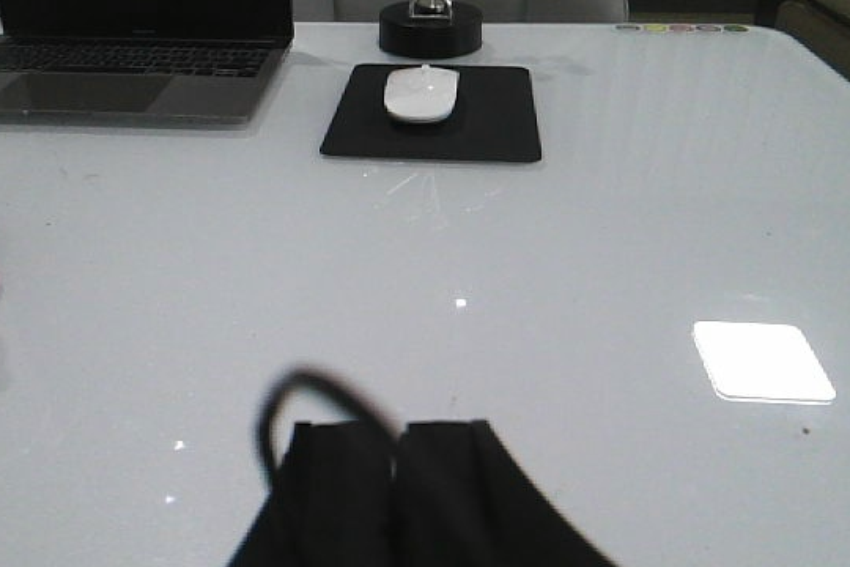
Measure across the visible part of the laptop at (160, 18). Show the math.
Real span ≈ 29.7 cm
Edge pixels: (2, 18), (291, 18)
Span in pixels = 291 - 2 = 289 px
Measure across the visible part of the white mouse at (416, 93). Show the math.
Real span ≈ 5.6 cm
Edge pixels: (384, 93), (455, 93)
Span in pixels = 455 - 384 = 71 px
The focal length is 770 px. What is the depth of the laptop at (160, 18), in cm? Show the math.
Distance = focal length * real span / span in pixels = 770 * 29.7 / 289 = 79.1 cm
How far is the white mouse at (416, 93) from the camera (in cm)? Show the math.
Distance = focal length * real span / span in pixels = 770 * 5.6 / 71 = 60.7 cm
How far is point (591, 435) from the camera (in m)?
0.33
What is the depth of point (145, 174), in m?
0.55
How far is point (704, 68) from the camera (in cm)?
72.3
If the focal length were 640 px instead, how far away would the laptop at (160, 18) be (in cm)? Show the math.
Distance = focal length * real span / span in pixels = 640 * 29.7 / 289 = 65.8 cm
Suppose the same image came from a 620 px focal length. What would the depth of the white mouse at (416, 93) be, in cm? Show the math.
Distance = focal length * real span / span in pixels = 620 * 5.6 / 71 = 48.9 cm
